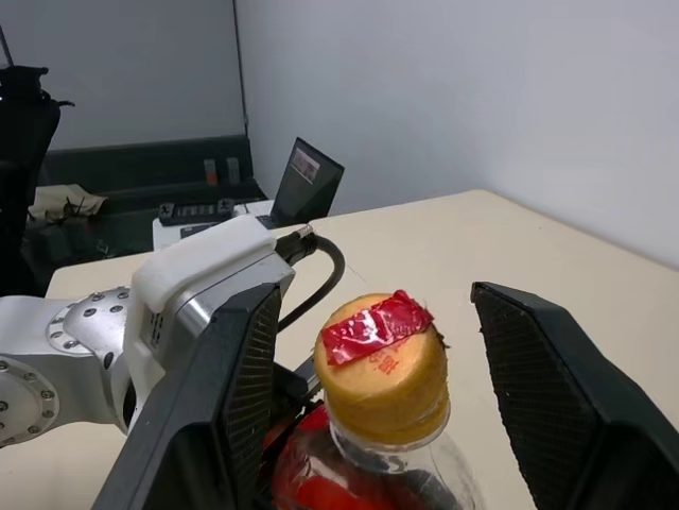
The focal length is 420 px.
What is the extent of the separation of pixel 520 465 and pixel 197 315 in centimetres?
8.3

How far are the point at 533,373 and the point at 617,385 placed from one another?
0.045 ft

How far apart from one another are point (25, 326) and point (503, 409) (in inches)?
8.47

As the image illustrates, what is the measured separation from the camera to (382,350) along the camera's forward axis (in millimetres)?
92

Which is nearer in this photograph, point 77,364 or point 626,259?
point 77,364

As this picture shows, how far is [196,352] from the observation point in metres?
0.069

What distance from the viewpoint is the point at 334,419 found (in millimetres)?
97

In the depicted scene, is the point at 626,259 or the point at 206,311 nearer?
the point at 206,311

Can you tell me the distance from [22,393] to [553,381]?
0.735 feet

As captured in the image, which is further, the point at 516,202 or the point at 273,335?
the point at 516,202

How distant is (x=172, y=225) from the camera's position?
1086mm

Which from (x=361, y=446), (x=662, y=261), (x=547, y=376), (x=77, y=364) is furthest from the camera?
(x=662, y=261)

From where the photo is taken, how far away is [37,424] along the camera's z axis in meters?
0.203

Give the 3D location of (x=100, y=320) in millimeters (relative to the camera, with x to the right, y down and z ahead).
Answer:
(-114, 31, 199)

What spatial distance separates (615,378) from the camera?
6.3 centimetres

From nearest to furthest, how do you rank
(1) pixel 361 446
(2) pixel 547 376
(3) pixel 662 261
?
(2) pixel 547 376, (1) pixel 361 446, (3) pixel 662 261

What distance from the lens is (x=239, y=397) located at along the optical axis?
0.066 m

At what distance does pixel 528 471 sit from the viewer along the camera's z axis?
0.076 metres

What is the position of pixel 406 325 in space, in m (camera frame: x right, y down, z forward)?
(0.016, 0.016, 0.095)

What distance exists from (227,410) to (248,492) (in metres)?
0.022

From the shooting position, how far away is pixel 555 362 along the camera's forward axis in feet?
0.220

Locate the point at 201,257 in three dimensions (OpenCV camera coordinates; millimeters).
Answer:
(-40, 0, 121)

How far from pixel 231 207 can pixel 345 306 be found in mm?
1082
